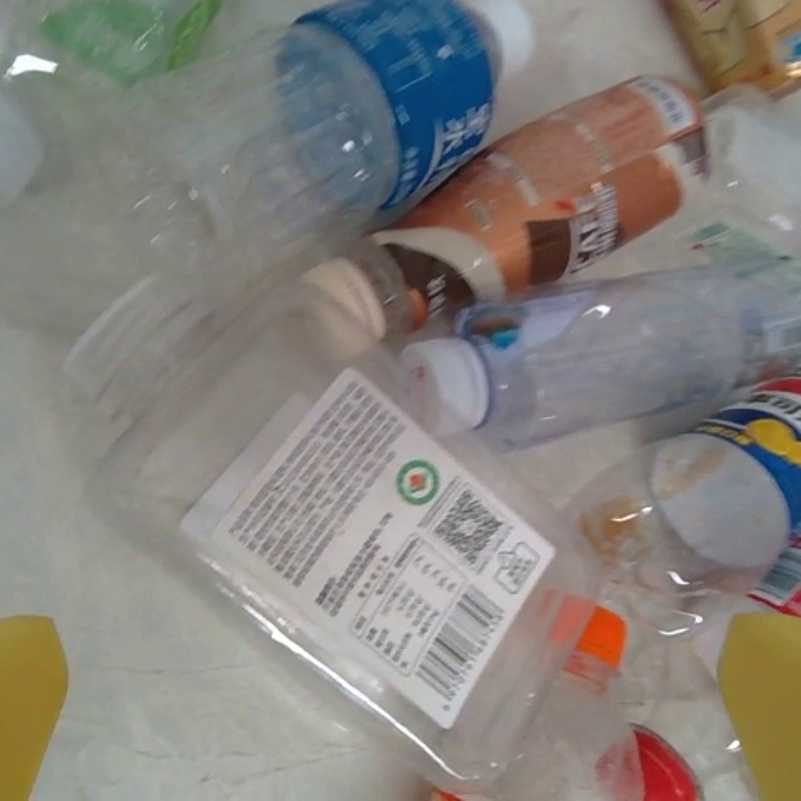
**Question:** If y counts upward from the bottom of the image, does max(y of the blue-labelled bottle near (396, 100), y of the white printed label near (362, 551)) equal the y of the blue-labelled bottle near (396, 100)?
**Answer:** Yes

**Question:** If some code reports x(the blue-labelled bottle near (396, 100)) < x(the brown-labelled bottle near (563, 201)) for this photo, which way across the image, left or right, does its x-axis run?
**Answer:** Right

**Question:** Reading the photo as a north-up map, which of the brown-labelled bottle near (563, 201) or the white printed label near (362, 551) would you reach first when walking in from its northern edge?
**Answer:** The brown-labelled bottle

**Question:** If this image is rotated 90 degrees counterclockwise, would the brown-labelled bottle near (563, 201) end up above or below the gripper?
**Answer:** Above

